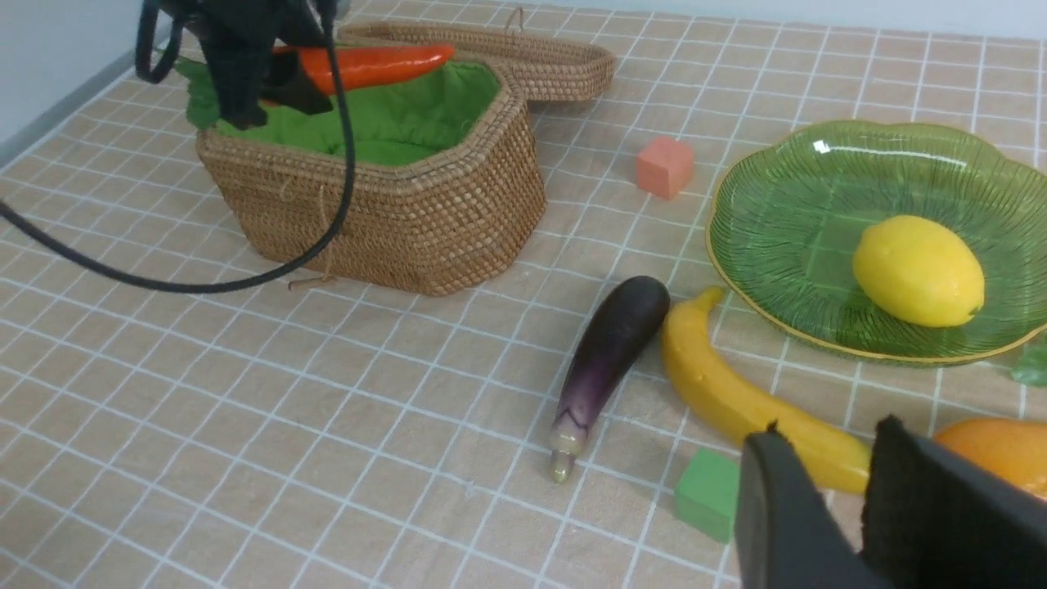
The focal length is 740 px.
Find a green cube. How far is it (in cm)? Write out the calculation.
Location: (707, 487)
Edge pixels: (701, 531), (712, 451)
Span in the image = sqrt((712 - 701)^2 + (531 - 451)^2) = 81 px
Actual span: about 4.8 cm
Distance = focal length * actual span / span in the image = 740 * 4.8 / 81 = 43.9 cm
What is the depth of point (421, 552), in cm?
46.9
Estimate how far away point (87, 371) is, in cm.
62.4
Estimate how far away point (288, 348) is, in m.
0.604
